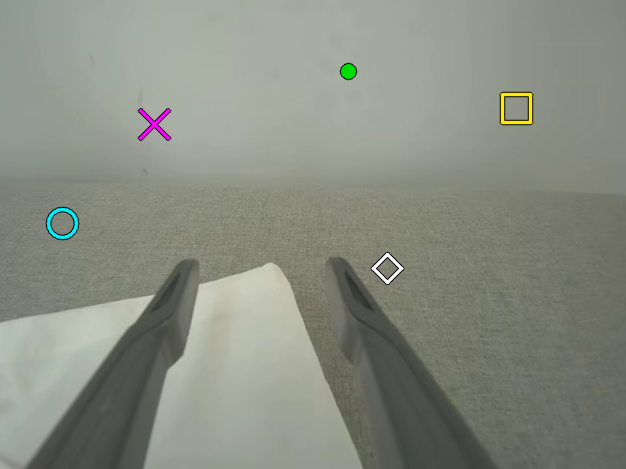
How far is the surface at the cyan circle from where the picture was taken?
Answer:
0.178 m.
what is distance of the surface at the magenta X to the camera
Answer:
0.310 m.
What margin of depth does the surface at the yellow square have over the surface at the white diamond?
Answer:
0.144 m.
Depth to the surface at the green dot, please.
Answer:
0.284 m.
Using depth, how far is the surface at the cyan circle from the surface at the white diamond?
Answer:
0.192 m.
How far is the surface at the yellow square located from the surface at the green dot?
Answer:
0.154 m.
